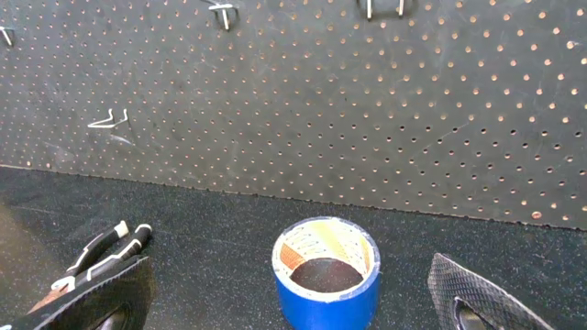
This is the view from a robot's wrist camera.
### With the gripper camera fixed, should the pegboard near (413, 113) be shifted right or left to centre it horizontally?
left

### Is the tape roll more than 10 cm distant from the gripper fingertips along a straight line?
yep

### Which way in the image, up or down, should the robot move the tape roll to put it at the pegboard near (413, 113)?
up

